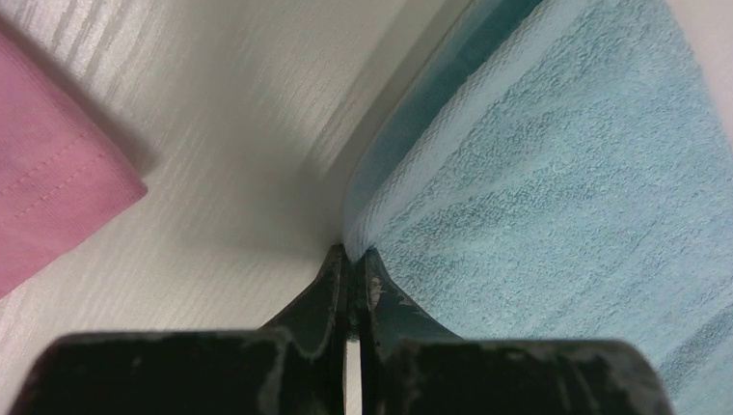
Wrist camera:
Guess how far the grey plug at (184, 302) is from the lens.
Not in frame

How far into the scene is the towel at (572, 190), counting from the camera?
Roughly 16.5 centimeters

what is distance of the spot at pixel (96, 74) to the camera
Roughly 9.9 centimeters

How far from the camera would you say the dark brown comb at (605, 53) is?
Can't see any dark brown comb

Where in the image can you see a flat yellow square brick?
Not in the image

